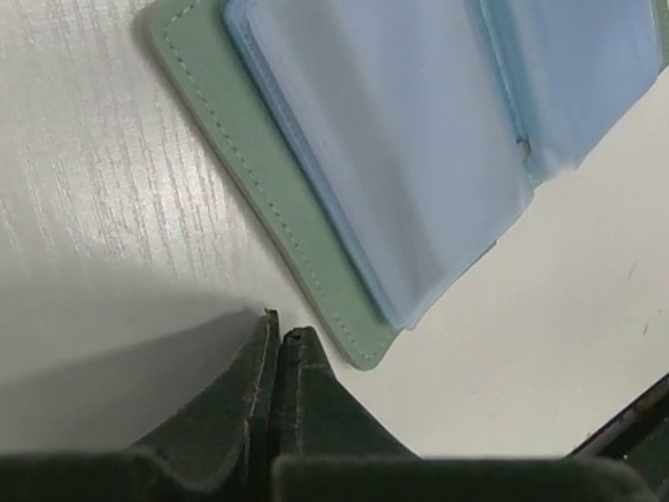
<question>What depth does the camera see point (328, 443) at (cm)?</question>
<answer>Approximately 8.0 centimeters</answer>
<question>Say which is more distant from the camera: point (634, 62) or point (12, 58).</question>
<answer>Point (634, 62)</answer>
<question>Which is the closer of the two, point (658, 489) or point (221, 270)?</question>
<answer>Point (221, 270)</answer>
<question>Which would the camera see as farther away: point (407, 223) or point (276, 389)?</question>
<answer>Point (407, 223)</answer>
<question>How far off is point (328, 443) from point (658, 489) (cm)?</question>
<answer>Approximately 32.0 centimeters</answer>
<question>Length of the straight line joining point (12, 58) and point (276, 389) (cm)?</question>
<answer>Approximately 7.0 centimeters</answer>
